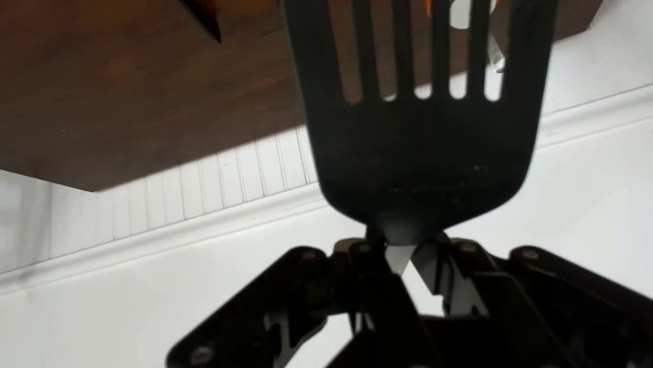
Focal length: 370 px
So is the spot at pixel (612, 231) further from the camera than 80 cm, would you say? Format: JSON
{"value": false}
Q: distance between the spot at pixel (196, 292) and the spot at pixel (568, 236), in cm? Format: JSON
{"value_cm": 65.3}
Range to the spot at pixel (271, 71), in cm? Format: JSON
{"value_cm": 54.1}
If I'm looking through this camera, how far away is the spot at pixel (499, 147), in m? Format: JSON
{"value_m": 0.107}
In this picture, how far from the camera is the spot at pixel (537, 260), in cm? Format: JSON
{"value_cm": 11.6}
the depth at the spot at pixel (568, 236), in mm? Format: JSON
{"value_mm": 563}
